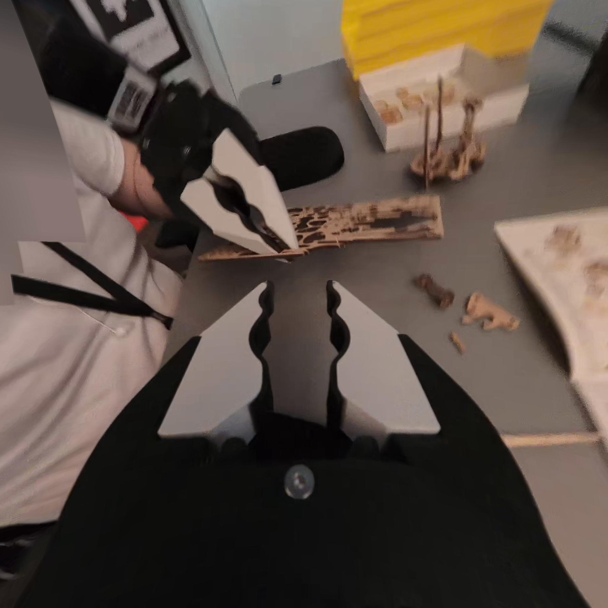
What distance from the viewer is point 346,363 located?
82 millimetres

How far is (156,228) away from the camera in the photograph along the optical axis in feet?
5.534

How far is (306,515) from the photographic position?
0.150 feet

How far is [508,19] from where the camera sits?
0.382m

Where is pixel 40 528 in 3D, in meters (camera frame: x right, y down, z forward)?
(-0.305, 0.259, 0.295)

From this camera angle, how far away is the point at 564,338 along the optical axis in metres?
0.178

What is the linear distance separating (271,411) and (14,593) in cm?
36.9

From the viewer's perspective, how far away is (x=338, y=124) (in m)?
0.427

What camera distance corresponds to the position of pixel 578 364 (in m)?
0.171

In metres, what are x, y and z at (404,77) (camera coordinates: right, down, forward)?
(0.171, -0.384, 0.432)

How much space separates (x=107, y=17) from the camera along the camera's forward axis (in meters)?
0.567

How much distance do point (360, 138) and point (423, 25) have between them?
190 millimetres

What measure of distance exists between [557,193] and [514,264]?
10.6 cm

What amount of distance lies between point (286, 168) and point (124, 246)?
229 millimetres

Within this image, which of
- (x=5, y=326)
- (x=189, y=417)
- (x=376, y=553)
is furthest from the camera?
(x=5, y=326)

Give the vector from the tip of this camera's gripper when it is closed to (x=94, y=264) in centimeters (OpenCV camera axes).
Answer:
(-21.4, -2.7, 11.0)

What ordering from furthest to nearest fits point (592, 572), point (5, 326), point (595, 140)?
point (595, 140) → point (5, 326) → point (592, 572)

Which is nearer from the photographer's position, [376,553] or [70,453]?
[376,553]

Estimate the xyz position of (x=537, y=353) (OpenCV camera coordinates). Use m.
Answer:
(0.171, 0.036, 0.187)

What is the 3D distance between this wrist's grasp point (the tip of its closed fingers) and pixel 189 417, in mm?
101

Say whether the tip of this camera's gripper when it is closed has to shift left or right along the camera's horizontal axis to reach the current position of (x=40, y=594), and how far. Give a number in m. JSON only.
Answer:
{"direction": "left", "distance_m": 0.040}

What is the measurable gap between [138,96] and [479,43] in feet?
1.723

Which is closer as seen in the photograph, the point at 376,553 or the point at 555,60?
the point at 376,553

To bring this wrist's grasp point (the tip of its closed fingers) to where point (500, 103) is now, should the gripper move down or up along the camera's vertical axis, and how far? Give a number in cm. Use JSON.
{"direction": "up", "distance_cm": 23.3}

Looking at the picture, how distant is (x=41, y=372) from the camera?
0.204m

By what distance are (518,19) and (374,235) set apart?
49.2cm

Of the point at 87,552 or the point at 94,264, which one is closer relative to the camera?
the point at 87,552
